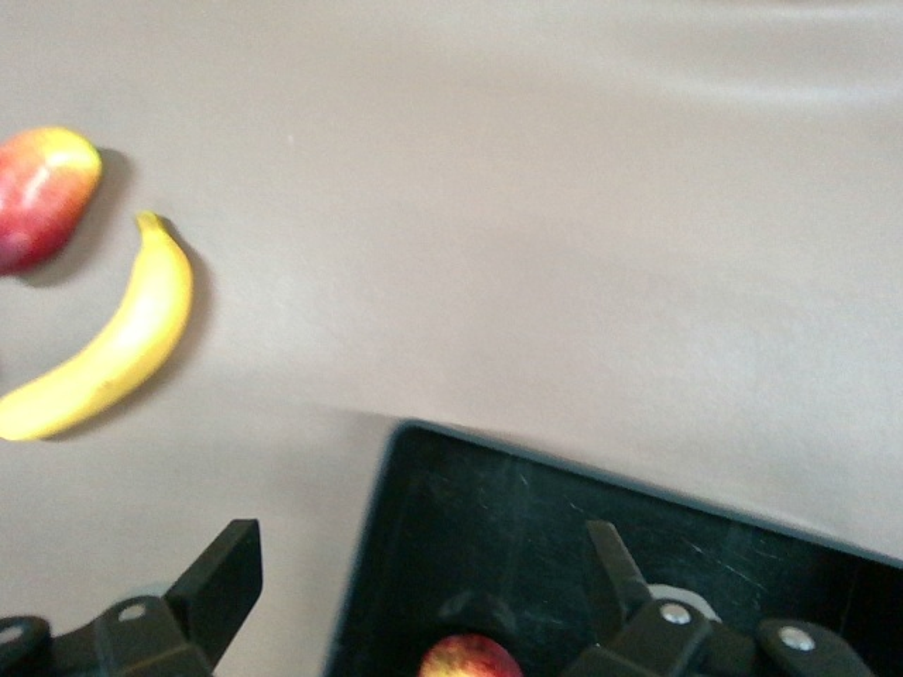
Of the red fruit at (48,162) or the apple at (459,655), which would a right-moving sweep hit last? the apple
If the apple were nudged slightly rightward in the image, would it get farther sideways from the red fruit at (48,162)? yes
Which edge of the banana, right or left as the camera sees it, should a person grab to hold it at the end farthest from the gripper? left
If the camera had to dodge the banana, which way should it dodge, right or left? right
If pixels are streamed from the bottom row upward, does the banana arrive before the red fruit at (48,162)? yes
